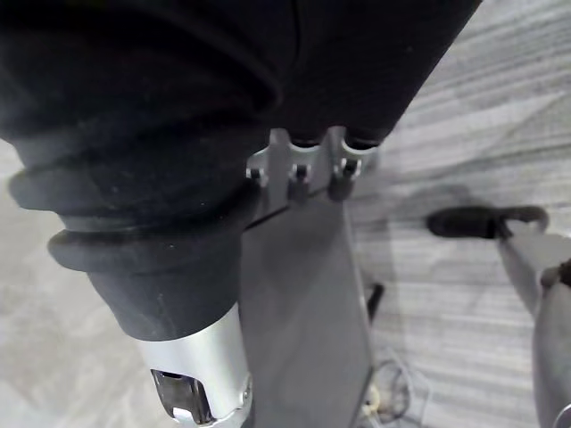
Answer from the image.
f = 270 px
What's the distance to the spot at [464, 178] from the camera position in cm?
51.6 cm, roughly.
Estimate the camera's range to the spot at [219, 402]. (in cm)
That's 7.3 cm.
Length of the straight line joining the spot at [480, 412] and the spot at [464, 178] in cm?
The distance is about 62.0 cm.
